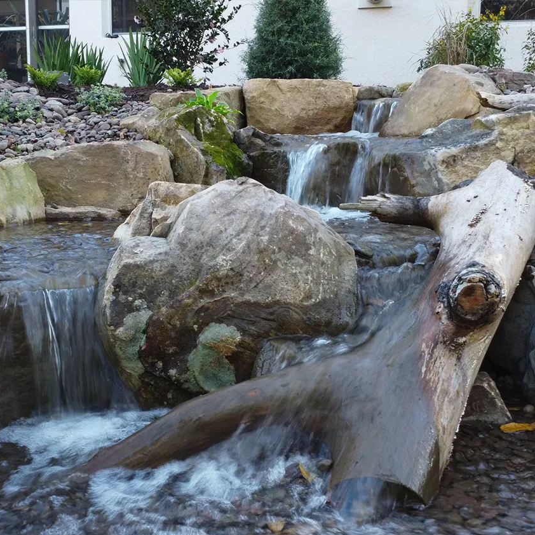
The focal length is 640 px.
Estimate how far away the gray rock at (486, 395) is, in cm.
316.0
